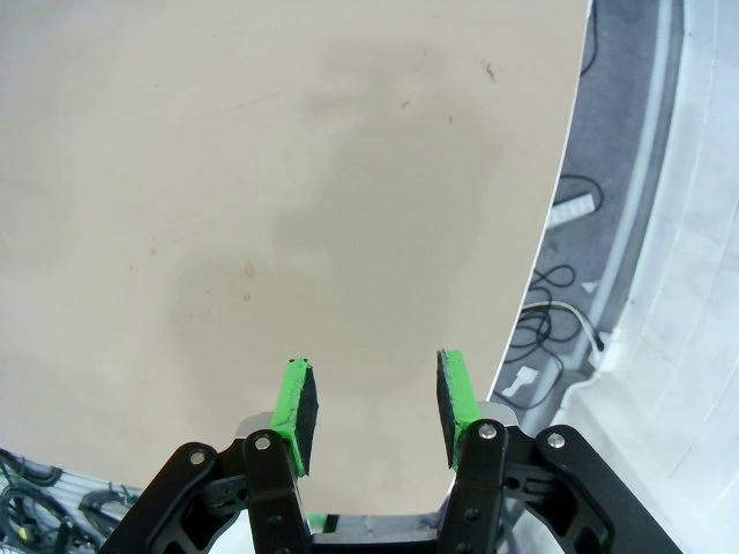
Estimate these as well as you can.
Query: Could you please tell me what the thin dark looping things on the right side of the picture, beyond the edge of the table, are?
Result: They are black cables lying on the floor.
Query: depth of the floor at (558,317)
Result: about 138.4 cm
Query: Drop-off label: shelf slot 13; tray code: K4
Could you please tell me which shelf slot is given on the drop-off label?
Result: The label gives shelf slot 13.
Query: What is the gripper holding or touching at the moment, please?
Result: Nothing
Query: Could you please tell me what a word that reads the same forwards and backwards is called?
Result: It is called a palindrome.
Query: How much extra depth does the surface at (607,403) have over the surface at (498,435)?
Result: about 120.7 cm
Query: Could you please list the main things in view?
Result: Robot gripper, beige tabletop, cables, grey floor, white wall or sheet
